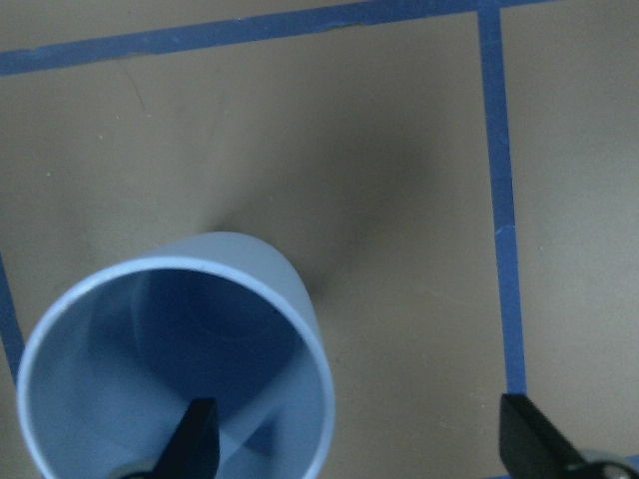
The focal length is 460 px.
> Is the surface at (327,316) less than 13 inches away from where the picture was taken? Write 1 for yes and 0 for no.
1
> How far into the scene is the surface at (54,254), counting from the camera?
8.3 inches
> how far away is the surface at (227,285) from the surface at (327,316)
1.9 inches
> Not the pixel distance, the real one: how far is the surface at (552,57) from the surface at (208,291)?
7.3 inches
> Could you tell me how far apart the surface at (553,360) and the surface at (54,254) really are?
9.5 inches
